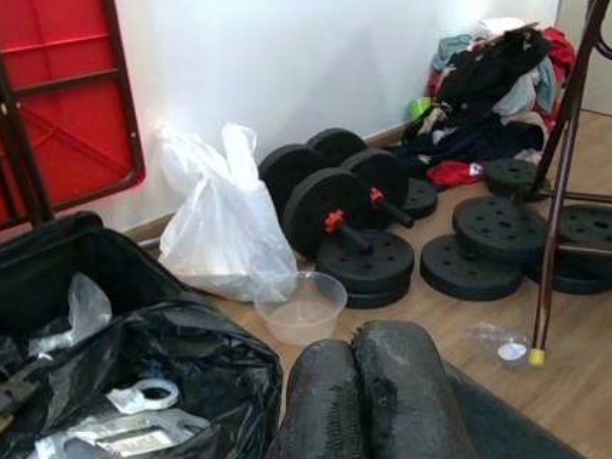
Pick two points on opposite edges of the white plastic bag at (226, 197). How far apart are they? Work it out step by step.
Real size ≈ 34.2 cm
Endpoints: (225, 126), (228, 298)
Size in pixels = √((228 - 225)² + (298 - 126)²) = 172 px
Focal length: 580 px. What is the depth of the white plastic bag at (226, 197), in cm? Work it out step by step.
Depth = focal length × real size / size in pixels = 580 × 34.2 / 172 = 115.3 cm
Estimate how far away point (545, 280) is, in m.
1.025
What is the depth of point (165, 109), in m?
1.230
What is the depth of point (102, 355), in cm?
75.9
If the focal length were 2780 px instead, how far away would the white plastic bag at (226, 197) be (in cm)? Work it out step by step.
Depth = focal length × real size / size in pixels = 2780 × 34.2 / 172 = 552.8 cm
